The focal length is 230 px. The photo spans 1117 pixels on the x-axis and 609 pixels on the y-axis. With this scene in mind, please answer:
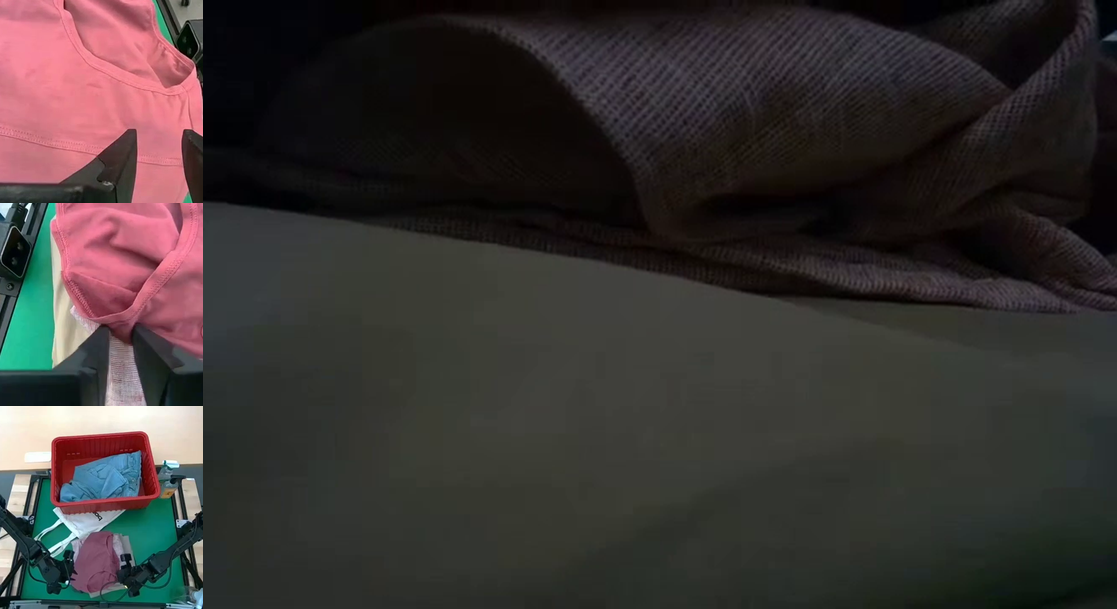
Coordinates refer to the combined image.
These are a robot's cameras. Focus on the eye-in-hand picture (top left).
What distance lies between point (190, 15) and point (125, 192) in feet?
5.03

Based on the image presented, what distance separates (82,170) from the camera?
68 mm

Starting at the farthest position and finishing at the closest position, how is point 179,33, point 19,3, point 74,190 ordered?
point 179,33
point 19,3
point 74,190

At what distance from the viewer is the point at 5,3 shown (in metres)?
0.21

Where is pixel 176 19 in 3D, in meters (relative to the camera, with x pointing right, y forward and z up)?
(0.115, 0.327, 0.124)

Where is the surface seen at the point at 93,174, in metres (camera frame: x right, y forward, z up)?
(-0.002, 0.064, -0.021)

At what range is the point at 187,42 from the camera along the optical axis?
271 mm

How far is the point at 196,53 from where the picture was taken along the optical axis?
0.841 ft

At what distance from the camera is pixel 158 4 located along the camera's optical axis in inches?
13.40

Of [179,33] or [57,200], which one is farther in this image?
[179,33]

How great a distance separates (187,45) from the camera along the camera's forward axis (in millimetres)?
271

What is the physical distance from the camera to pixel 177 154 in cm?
18.3

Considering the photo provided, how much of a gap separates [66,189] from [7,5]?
0.21 m

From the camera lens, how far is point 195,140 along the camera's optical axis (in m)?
0.09

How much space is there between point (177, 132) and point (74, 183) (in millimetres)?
148

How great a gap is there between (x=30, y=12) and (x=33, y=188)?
20.0 cm
